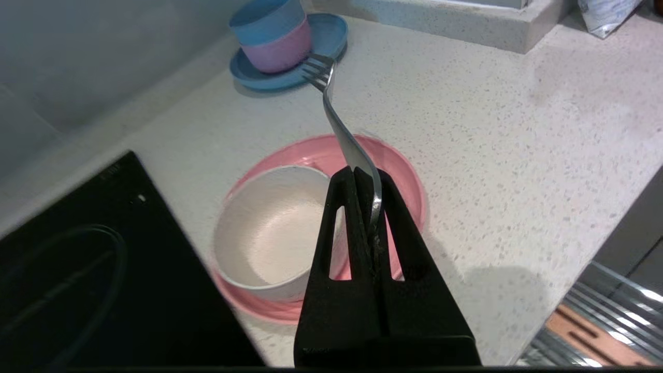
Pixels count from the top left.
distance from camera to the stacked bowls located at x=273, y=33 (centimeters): 44.9
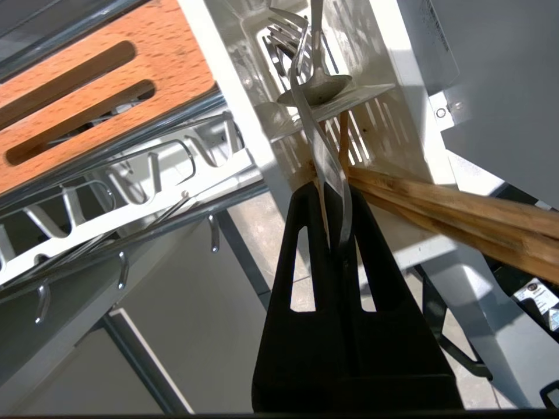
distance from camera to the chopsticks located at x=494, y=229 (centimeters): 13.8
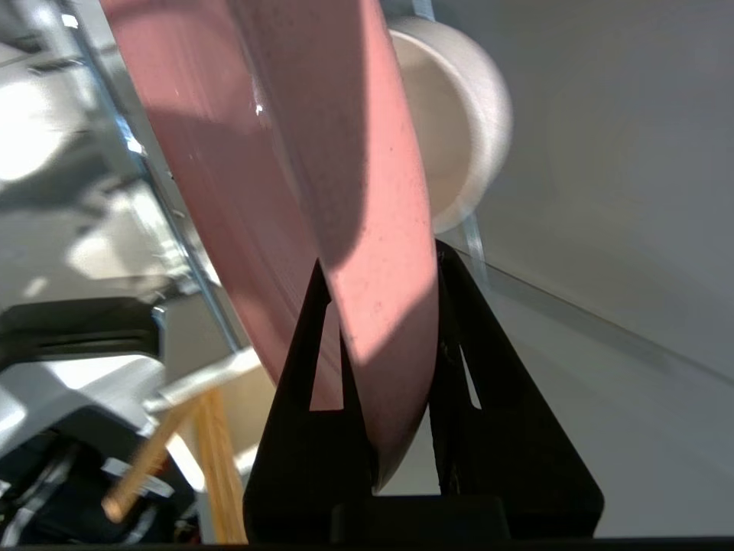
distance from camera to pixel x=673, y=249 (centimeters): 32.8
